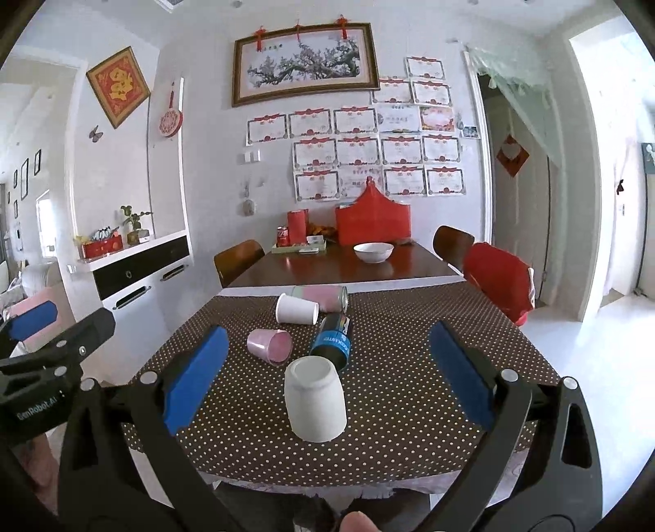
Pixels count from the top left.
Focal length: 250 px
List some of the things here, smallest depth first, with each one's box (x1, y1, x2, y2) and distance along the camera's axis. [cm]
white ceramic cup: [285, 356, 347, 443], 25.2 cm
black and blue bottle: [309, 313, 352, 371], 40.6 cm
pink plastic cup: [247, 329, 293, 365], 43.3 cm
white paper cup: [276, 293, 319, 325], 57.4 cm
pink can: [290, 285, 348, 313], 61.7 cm
red chair: [463, 243, 535, 326], 65.9 cm
white bowl: [354, 243, 394, 264], 101.6 cm
brown wooden chair: [214, 240, 265, 288], 113.1 cm
white cabinet: [92, 234, 197, 384], 116.0 cm
potted green plant: [120, 205, 153, 245], 117.3 cm
brown wooden chair: [433, 225, 474, 271], 118.1 cm
framed painting: [232, 23, 379, 107], 134.3 cm
red can: [276, 226, 291, 248], 144.2 cm

